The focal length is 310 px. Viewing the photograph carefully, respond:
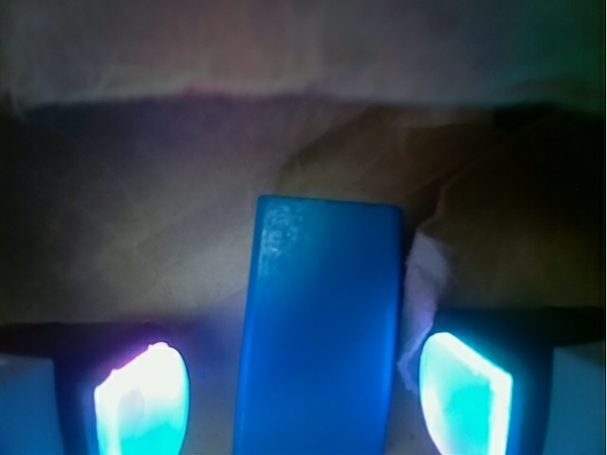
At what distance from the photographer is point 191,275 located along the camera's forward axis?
3.49 inches

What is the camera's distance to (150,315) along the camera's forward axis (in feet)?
0.290

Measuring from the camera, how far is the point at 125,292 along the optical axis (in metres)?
0.090

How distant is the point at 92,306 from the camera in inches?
3.58

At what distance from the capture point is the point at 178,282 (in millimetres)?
89

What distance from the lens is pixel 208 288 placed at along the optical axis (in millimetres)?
87
